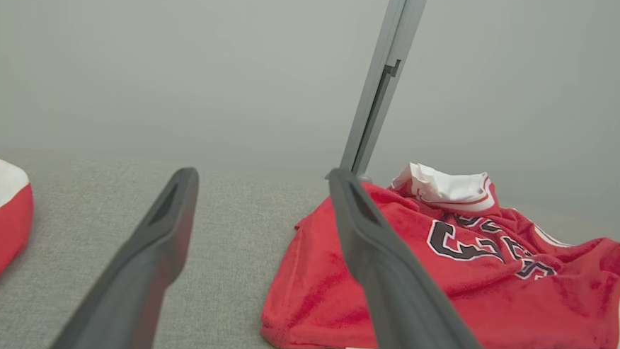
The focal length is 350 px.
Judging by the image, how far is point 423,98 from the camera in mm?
741

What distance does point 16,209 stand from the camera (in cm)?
24.4

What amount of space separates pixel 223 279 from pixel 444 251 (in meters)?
0.204

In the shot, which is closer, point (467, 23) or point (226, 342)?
point (226, 342)

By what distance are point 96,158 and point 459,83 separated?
0.675m

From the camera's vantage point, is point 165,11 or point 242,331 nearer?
point 242,331

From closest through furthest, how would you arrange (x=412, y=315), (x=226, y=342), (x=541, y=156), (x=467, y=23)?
(x=412, y=315), (x=226, y=342), (x=467, y=23), (x=541, y=156)

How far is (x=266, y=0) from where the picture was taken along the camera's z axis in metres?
0.605

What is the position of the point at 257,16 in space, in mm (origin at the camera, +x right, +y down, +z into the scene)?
(-95, -287, 615)

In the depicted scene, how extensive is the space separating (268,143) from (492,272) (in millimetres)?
509

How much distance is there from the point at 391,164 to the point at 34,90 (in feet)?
2.481

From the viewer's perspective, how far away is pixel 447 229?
0.359 meters

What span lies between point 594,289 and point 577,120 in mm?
625

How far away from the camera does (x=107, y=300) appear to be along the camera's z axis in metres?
0.061

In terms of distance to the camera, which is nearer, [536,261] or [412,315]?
[412,315]

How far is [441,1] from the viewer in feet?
2.139

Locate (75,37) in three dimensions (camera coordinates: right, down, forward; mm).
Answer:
(-430, -250, 582)

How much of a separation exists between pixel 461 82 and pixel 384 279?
0.752 m

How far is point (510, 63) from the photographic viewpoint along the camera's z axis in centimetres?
72.7

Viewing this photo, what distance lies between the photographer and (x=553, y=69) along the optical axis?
2.448 feet

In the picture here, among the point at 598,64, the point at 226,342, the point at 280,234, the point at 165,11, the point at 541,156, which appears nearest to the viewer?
the point at 226,342

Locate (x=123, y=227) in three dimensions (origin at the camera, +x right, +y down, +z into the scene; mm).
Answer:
(-163, 47, 292)

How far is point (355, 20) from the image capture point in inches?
25.37
